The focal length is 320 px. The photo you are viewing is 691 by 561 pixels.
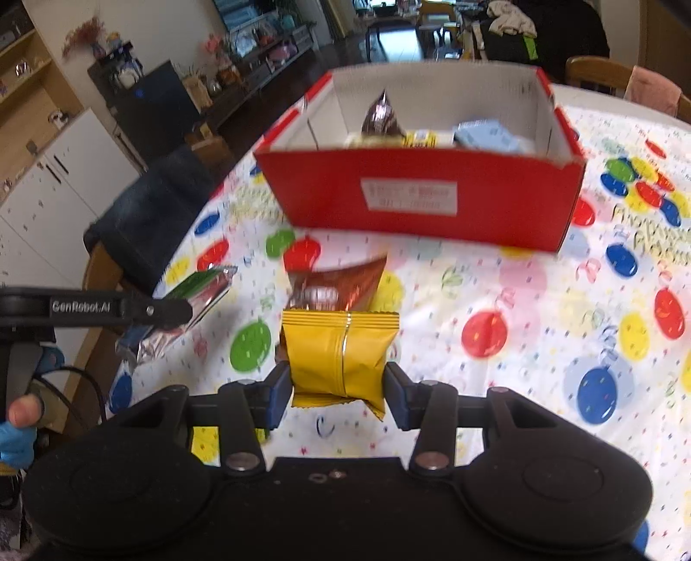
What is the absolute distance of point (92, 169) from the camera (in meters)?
1.338

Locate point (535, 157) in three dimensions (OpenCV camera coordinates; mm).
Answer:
(133, -93, 173)

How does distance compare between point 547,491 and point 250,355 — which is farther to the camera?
point 250,355

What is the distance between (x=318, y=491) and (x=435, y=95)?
0.433 meters

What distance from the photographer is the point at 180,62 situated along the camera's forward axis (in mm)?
2023

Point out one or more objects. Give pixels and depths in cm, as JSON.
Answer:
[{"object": "bar", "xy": [194, 286], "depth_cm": 23.2}, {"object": "red box", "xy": [423, 194], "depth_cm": 24.6}, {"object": "brown-orange snack packet", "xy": [340, 284], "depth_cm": 23.6}, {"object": "yellow snack packet", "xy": [339, 352], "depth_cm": 13.5}, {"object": "white balloon-print cloth", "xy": [518, 302], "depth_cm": 23.5}]

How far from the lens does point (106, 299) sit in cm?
13.5

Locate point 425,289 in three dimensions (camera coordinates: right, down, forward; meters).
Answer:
(0.073, -0.005, 0.267)

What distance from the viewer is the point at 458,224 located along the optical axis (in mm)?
261

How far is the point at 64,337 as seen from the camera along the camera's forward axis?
1315mm

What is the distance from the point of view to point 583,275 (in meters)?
0.225

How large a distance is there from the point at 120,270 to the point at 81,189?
142.4 cm

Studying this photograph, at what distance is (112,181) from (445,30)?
376.1 centimetres

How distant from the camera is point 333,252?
31.5cm

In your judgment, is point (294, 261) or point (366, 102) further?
point (366, 102)

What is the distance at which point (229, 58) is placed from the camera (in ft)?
7.861

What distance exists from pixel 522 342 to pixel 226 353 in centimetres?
25.7

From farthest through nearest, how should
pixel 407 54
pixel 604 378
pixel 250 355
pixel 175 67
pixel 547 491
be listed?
pixel 407 54 → pixel 175 67 → pixel 250 355 → pixel 604 378 → pixel 547 491
